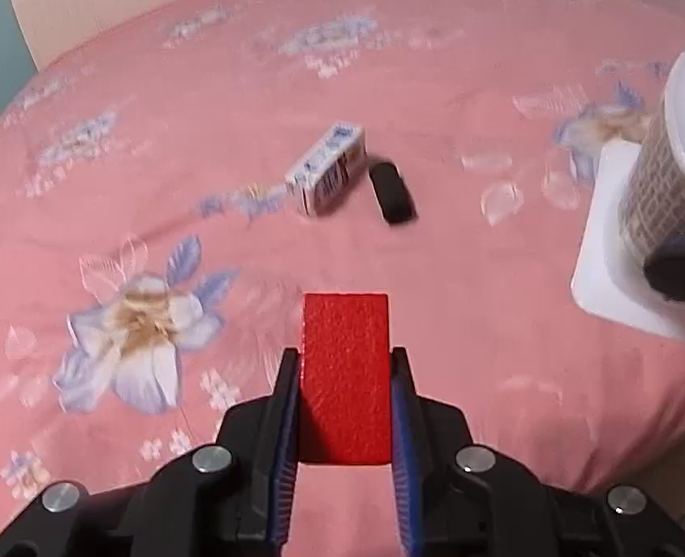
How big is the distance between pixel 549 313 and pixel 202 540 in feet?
1.167

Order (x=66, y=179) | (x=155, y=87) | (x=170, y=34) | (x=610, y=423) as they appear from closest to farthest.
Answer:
1. (x=610, y=423)
2. (x=66, y=179)
3. (x=155, y=87)
4. (x=170, y=34)

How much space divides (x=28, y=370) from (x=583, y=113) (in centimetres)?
75.7

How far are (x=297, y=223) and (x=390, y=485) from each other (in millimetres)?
325

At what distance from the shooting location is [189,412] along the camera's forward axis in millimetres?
405

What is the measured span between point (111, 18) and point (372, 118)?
1746mm

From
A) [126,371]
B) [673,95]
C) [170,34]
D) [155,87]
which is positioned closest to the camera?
[673,95]

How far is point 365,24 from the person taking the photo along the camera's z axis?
3.264 feet

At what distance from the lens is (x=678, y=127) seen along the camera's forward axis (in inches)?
3.14

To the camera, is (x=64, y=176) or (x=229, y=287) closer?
(x=229, y=287)

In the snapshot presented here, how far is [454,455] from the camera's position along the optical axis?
0.083m

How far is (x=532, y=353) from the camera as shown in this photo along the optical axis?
346 millimetres

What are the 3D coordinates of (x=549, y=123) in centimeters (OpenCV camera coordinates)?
(26.4, -19.3, 57.1)

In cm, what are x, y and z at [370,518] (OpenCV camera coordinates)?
(1.8, 16.3, 31.0)

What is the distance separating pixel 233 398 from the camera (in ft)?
1.286

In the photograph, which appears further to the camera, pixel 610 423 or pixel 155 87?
pixel 155 87

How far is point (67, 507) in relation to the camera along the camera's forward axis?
6.4cm

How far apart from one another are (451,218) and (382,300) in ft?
1.333

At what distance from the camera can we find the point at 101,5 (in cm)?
172.1

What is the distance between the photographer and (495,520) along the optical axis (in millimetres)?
66

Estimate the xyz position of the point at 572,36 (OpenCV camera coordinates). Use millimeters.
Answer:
(412, -424, 742)

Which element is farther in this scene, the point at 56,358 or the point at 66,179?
the point at 66,179

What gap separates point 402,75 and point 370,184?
0.975 feet
